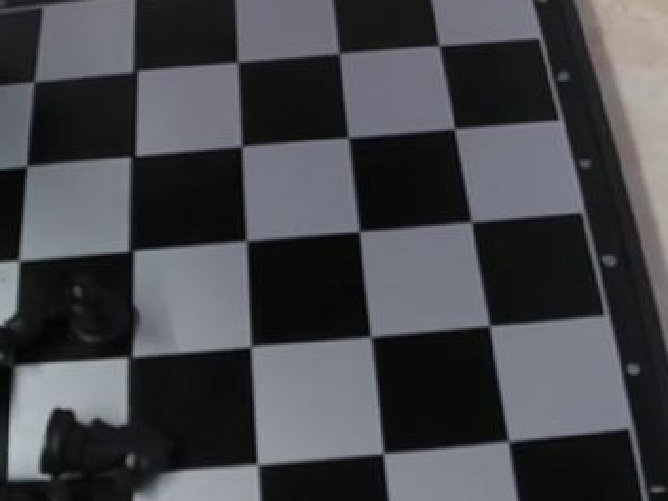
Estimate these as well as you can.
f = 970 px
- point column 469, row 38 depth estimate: 30cm
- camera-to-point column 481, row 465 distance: 24cm
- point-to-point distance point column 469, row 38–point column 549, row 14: 3cm
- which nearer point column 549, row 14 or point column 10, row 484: Point column 10, row 484
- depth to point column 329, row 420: 24cm
